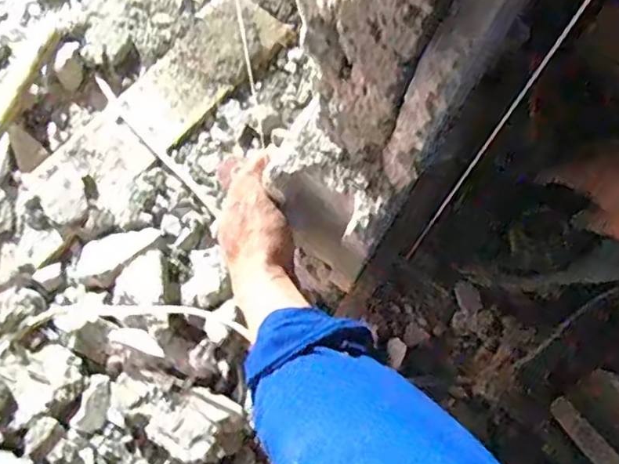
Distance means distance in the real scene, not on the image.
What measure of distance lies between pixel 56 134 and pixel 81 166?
0.232 feet

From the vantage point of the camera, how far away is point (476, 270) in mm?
652

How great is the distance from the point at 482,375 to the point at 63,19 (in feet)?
2.31

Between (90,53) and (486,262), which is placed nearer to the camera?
(486,262)

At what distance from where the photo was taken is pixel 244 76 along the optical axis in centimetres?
77.3

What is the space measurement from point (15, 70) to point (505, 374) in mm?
715

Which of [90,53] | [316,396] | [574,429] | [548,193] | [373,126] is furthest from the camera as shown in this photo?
[90,53]

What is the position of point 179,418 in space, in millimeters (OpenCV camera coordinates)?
(-132, 189, 620)

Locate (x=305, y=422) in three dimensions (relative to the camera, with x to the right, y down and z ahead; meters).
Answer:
(-0.002, 0.096, 0.306)

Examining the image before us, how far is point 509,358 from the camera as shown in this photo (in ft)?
2.02

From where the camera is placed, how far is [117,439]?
657 millimetres

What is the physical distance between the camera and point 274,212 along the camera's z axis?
452 mm

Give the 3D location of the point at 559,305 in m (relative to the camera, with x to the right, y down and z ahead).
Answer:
(0.260, 0.076, 0.637)

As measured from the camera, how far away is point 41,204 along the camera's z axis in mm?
715

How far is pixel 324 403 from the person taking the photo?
31.4 cm

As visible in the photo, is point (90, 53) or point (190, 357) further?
point (90, 53)

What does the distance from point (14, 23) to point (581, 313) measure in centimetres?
80.2

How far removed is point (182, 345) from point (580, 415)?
1.332ft

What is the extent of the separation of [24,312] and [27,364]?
5.6 centimetres

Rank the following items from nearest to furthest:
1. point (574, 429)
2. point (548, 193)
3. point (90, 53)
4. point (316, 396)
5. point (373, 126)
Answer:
point (316, 396)
point (373, 126)
point (574, 429)
point (548, 193)
point (90, 53)

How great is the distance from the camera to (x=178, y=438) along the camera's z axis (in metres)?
0.61

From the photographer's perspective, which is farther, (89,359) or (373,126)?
(89,359)

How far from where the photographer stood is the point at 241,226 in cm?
44.7
